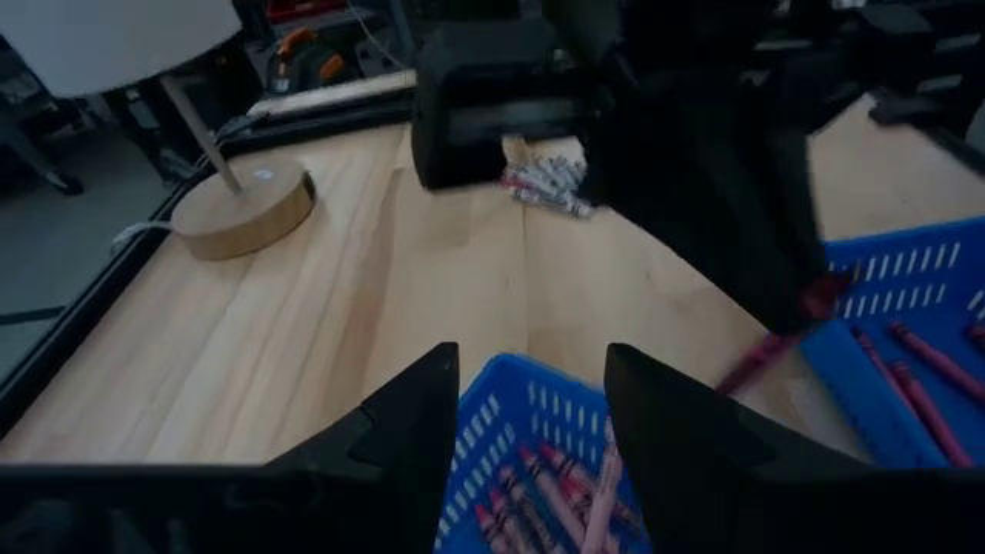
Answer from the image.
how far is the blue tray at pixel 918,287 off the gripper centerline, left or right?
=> Maybe 22.4 cm right.
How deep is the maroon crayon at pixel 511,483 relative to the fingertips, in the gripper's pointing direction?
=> Roughly 10.4 cm.
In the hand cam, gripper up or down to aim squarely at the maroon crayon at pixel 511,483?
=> The gripper should go down.
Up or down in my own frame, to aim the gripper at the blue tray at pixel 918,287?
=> Go down.
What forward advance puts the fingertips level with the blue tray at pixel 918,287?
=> Roughly 16.1 cm ahead of the tips.
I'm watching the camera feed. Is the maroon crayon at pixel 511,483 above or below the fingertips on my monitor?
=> In the picture, the maroon crayon at pixel 511,483 is below the fingertips.
